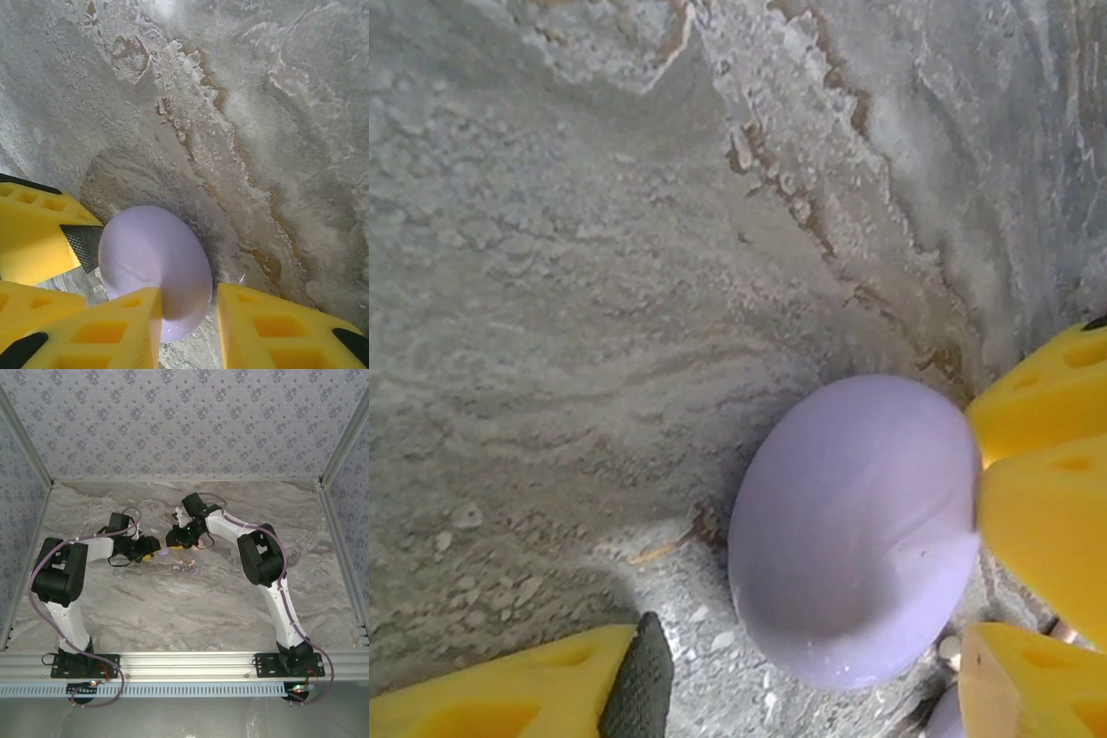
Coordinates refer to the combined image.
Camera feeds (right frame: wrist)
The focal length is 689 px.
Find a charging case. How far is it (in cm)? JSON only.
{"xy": [853, 516], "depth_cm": 9.3}
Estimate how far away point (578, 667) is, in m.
0.076
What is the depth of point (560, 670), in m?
0.074
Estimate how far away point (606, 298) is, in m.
0.083
